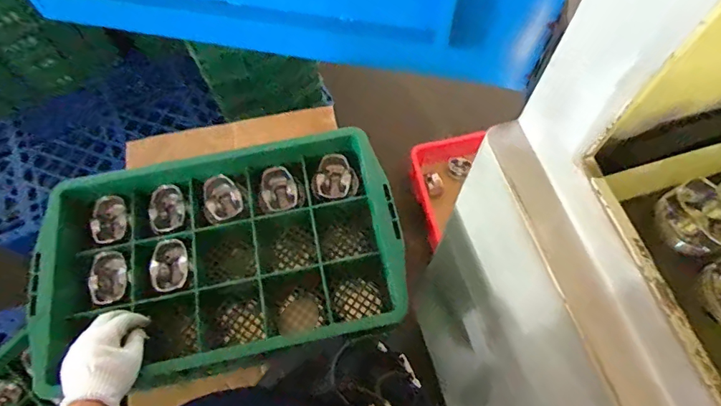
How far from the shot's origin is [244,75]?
1.253 metres

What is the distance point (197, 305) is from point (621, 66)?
604 millimetres

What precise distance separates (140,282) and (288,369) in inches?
10.65

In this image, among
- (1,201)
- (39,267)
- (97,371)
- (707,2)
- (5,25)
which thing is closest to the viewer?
(707,2)

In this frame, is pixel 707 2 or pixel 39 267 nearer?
pixel 707 2

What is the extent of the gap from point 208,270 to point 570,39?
559 millimetres

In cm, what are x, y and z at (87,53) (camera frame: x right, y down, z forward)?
(-88.2, -48.2, 149.9)

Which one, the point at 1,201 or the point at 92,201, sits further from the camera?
the point at 1,201

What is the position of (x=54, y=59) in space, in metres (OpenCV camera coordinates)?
(-0.954, -0.448, 1.449)

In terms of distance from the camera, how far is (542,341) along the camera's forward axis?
56.0 cm

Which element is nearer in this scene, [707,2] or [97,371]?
[707,2]

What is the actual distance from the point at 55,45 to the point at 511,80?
4.780ft

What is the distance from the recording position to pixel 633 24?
1.149ft

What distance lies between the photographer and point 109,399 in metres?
0.554

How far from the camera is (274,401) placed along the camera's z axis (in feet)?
1.927

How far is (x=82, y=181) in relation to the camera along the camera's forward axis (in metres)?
0.724

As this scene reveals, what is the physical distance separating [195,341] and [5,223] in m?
1.182

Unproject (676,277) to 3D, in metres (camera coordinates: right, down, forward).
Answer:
(0.411, 0.096, 0.596)

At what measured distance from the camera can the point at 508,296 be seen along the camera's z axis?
2.031 feet

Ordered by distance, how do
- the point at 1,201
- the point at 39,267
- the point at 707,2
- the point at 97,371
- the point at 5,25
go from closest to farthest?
the point at 707,2, the point at 97,371, the point at 39,267, the point at 5,25, the point at 1,201

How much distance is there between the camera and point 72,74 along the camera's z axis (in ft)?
4.927

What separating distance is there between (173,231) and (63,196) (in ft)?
0.554

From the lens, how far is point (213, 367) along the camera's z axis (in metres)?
0.595
